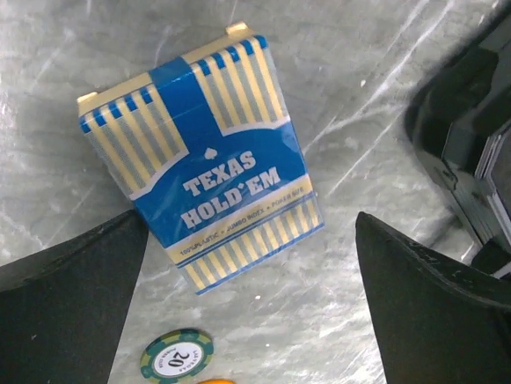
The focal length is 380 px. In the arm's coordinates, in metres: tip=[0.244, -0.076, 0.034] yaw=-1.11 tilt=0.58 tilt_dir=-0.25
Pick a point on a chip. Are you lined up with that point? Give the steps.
Chip: pixel (177, 357)
Spot straight below the gripper: (249, 218)
Gap right in the image ≈ -0.033 m
Gap up in the image ≈ -0.100 m
Image right, in the arm's axes = (cos(yaw), sin(yaw)) = (cos(-1.11), sin(-1.11)) = (0.445, -0.896)
Image up, in the arm's axes = (-sin(yaw), cos(yaw)) = (0.896, 0.445)
Move = gap right × image right + gap up × image up = -0.033 × (0.445, -0.896) + (-0.100) × (0.896, 0.445) = (-0.104, -0.015) m
New position = tip + move = (0.244, -0.076) + (-0.104, -0.015) = (0.140, -0.091) m
Distance to move = √((-0.104)² + (-0.015)²) = 0.105 m
Lined up (within 0.02 m)? 0.105 ≥ 0.02, so no
